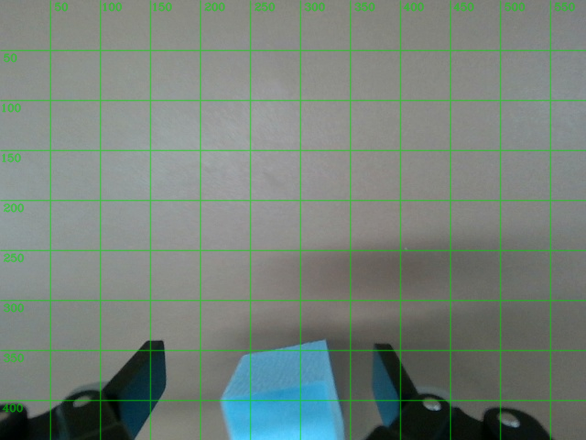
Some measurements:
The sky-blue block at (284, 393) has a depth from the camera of 0.181 m.
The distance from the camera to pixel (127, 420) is 0.116 m.
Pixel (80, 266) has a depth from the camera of 0.253 m.
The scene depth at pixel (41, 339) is 0.257 m.
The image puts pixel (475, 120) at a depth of 0.230 m.
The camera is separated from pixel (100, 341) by 0.254 m.
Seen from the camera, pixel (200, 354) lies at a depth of 0.249 m.
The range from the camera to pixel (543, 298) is 0.231 m.
